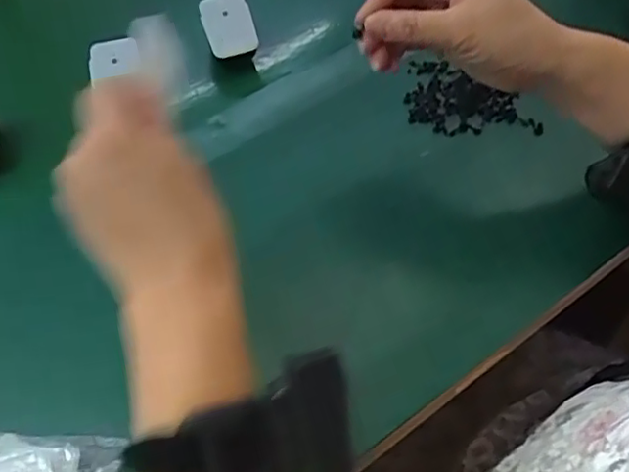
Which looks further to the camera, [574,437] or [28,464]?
[574,437]

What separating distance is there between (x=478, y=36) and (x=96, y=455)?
31.7 cm

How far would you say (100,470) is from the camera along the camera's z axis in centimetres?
32.8

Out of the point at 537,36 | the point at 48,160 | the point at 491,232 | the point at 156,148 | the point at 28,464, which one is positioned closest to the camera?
the point at 156,148

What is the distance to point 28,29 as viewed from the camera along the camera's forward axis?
0.676m

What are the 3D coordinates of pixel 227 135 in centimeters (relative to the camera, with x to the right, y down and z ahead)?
(-7.4, -8.5, 52.1)

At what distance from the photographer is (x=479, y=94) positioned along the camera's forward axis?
0.519 m

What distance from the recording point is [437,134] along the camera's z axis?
50.3 centimetres

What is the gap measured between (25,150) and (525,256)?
42.3 centimetres

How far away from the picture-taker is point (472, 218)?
1.550 feet

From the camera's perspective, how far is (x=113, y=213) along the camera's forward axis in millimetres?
264

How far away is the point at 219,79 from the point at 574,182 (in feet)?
0.967

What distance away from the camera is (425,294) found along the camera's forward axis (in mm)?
478

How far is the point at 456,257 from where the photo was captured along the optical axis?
1.539 ft

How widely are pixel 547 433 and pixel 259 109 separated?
0.330 meters

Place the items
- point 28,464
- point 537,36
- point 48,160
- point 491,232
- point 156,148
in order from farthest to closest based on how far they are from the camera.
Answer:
1. point 48,160
2. point 491,232
3. point 537,36
4. point 28,464
5. point 156,148

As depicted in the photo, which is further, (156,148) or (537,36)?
(537,36)

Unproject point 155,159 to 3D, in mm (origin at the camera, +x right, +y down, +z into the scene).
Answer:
(-73, -35, 278)

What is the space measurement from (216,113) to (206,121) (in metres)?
0.012

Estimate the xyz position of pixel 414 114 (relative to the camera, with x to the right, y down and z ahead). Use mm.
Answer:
(80, -99, 515)

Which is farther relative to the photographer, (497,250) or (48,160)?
(48,160)

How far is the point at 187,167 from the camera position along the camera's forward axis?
0.283 m
